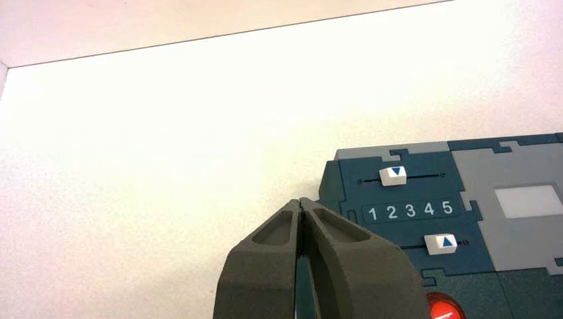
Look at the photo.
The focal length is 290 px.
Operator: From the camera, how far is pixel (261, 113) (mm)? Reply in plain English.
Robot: The depth of pixel (261, 113) is 380 mm.
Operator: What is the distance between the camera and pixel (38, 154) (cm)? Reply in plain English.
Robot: Relative to the camera, pixel (38, 154) sits at a depth of 36.2 cm.
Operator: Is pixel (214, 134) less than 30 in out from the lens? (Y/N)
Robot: Y
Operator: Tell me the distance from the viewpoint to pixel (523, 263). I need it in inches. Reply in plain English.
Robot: The camera sees pixel (523, 263) at a depth of 8.3 in.
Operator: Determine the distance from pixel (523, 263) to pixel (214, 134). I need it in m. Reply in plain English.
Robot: The straight-line distance between pixel (523, 263) and pixel (214, 134) is 0.325 m.
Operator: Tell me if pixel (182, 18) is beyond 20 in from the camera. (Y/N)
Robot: N
